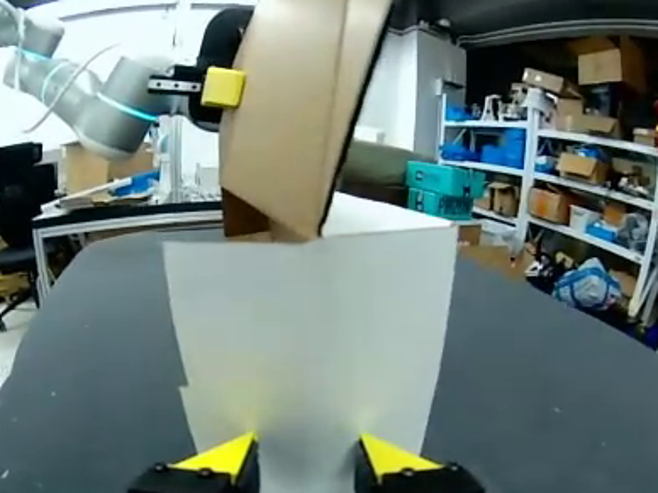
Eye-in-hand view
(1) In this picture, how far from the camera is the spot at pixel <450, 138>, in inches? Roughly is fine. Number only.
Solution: 139
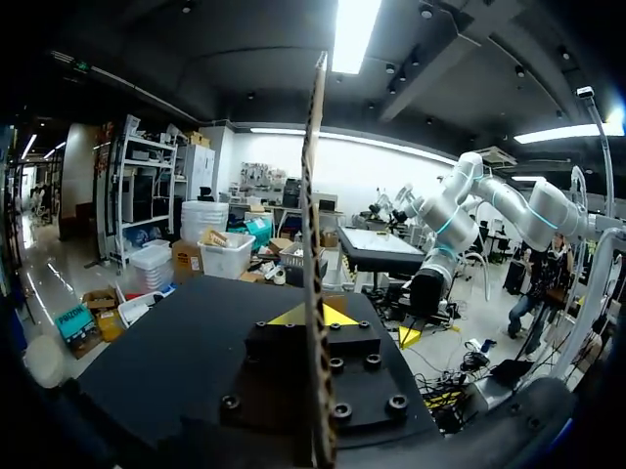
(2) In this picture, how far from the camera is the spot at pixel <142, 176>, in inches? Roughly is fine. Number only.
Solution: 82
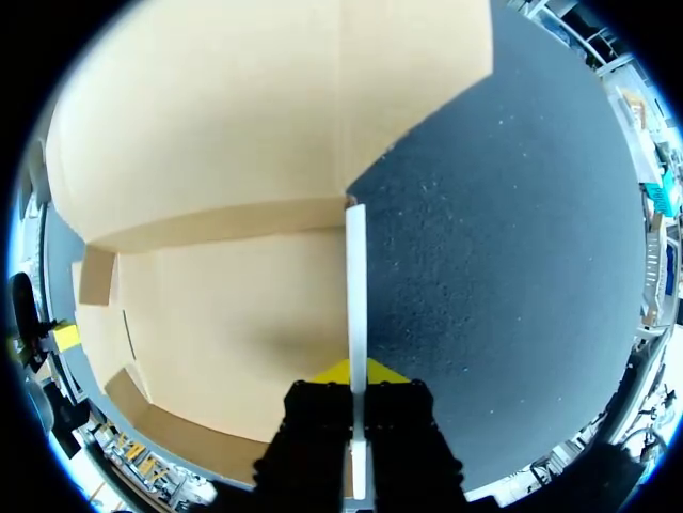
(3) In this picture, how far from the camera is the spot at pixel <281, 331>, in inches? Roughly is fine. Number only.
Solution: 4
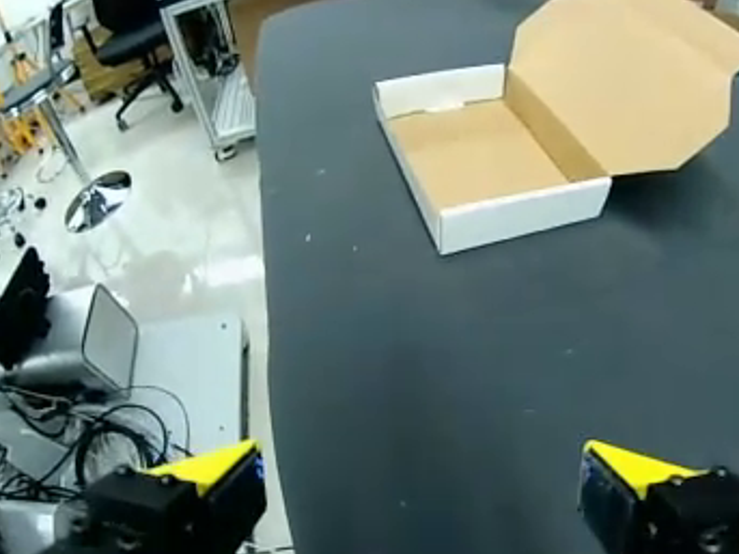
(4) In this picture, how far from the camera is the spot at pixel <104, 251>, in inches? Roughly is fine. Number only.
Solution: 62
